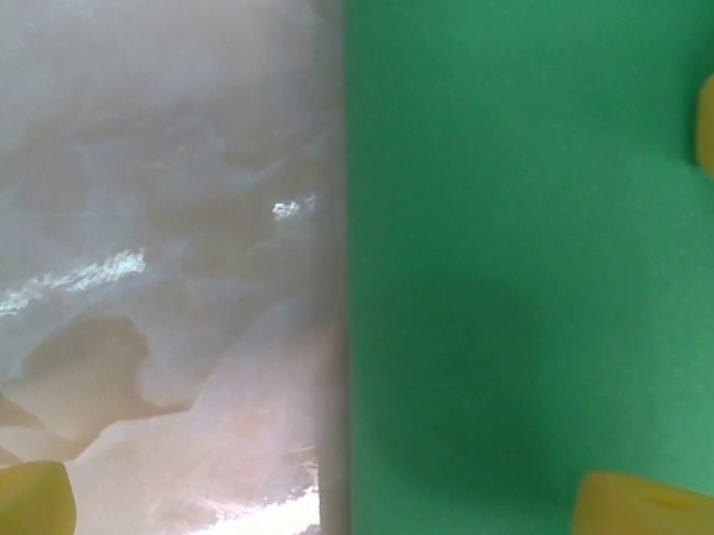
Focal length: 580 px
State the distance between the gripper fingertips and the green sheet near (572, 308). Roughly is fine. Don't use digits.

Six centimetres

